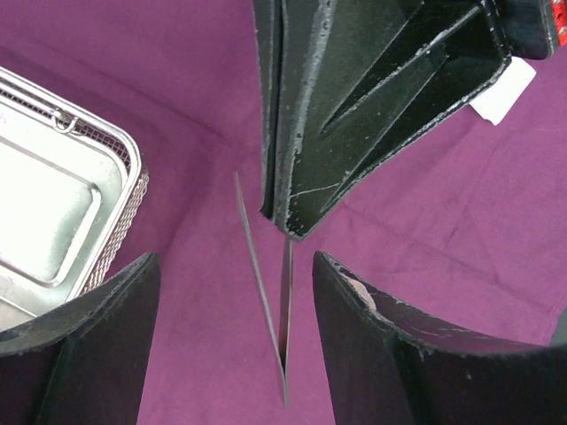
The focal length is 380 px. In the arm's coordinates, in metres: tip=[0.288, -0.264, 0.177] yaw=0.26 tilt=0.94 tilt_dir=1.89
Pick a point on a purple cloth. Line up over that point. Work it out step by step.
Purple cloth: at (467, 229)
Going straight down, the gripper lands at: (251, 247)
Gap right in the image: about 0.171 m
Gap up in the image: about 0.013 m
Image right, in the arm's axes = (cos(yaw), sin(yaw)) = (cos(0.26), sin(0.26)) = (0.966, 0.257)
Image up, in the arm's axes = (-sin(yaw), cos(yaw)) = (-0.257, 0.966)
Move = gap right * image right + gap up * image up = 0.171 * (0.966, 0.257) + 0.013 * (-0.257, 0.966) = (0.162, 0.057) m
Target = tip + move = (0.288, -0.264) + (0.162, 0.057) = (0.450, -0.207) m
Distance to move = sqrt(0.162^2 + 0.057^2) = 0.172 m
Lined up already (within 0.02 m)? 0.172 >= 0.02, so no
